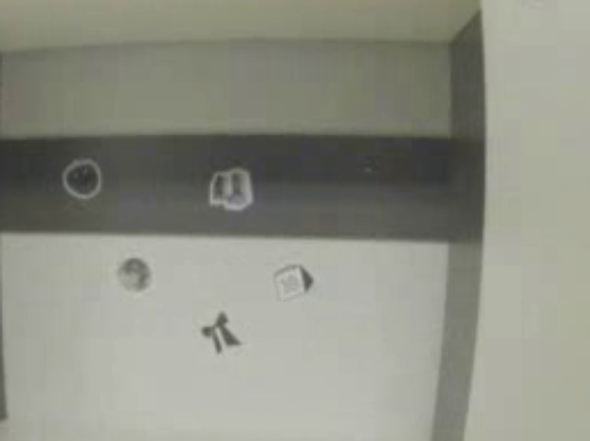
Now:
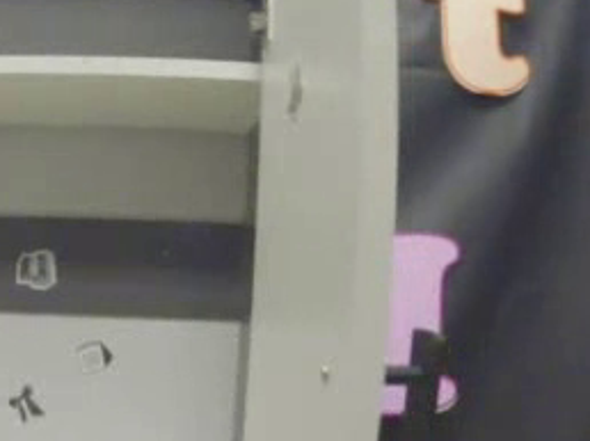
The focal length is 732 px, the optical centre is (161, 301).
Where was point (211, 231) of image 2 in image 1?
[414, 146]
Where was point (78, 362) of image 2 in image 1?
[277, 287]
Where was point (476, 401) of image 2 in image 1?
out of view
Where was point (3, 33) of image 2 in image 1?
out of view
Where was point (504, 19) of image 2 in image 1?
out of view
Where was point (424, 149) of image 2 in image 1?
out of view
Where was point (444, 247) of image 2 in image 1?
out of view
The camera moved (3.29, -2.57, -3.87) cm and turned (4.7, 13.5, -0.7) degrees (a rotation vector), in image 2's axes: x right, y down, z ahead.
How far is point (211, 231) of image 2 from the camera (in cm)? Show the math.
In image 1: (414, 146)
Lens distortion: too large to triangulate
Depth by eye ≈ 76.7 cm
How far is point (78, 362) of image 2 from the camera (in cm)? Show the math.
In image 1: (277, 287)
Lens distortion: too large to triangulate
Depth by eye ≈ 78.3 cm
